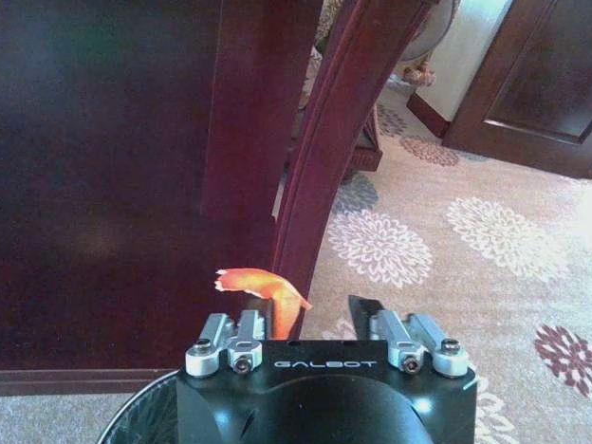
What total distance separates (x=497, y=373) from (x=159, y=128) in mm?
930

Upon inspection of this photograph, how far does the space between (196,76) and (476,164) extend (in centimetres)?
152.2

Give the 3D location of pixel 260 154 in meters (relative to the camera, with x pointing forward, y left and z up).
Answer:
(0.849, 0.081, 0.155)

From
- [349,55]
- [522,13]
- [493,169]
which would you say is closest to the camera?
[349,55]

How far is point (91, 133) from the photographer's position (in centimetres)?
71.7

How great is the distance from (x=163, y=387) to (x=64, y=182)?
1.775ft

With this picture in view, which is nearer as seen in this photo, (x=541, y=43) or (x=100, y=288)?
(x=100, y=288)

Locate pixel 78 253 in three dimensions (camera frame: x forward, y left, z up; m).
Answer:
(0.747, 0.442, -0.064)

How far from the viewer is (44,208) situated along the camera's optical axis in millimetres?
775

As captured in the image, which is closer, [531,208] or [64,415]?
[64,415]

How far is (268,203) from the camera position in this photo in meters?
0.940

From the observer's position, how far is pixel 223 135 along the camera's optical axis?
80.7 centimetres

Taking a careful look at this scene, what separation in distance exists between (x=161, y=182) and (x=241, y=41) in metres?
0.359

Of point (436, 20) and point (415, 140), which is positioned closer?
point (436, 20)

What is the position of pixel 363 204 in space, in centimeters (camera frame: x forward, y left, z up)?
(129.0, -23.5, 6.1)

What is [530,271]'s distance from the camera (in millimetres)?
1197

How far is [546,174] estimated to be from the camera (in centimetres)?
190.6

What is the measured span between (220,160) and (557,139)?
1.798m

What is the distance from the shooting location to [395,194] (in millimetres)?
1395

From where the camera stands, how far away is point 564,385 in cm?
86.4

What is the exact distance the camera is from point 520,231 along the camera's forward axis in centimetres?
138.3

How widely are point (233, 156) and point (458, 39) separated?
5.293 ft

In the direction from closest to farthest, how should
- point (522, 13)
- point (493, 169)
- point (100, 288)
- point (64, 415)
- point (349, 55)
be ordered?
point (349, 55), point (64, 415), point (100, 288), point (522, 13), point (493, 169)
